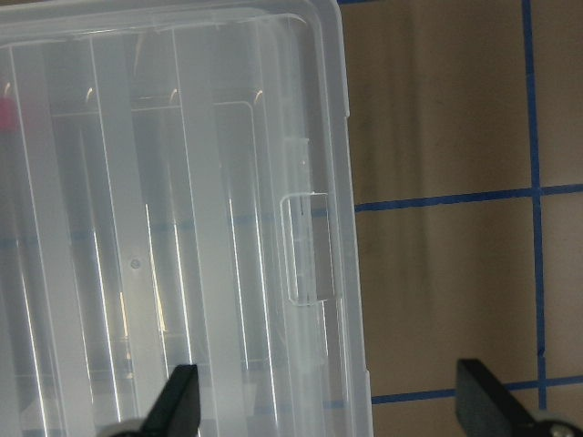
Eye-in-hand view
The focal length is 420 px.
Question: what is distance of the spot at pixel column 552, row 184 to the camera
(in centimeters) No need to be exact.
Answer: About 50 centimeters.

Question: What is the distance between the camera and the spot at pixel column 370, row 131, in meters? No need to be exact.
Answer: About 0.49 meters.

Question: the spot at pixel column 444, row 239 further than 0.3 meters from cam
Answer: Yep.

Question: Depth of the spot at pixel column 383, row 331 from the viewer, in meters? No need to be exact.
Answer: About 0.51 meters.

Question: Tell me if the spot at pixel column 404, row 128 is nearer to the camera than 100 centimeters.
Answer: Yep.

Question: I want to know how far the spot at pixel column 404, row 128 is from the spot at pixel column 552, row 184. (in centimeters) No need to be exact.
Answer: About 19 centimeters.

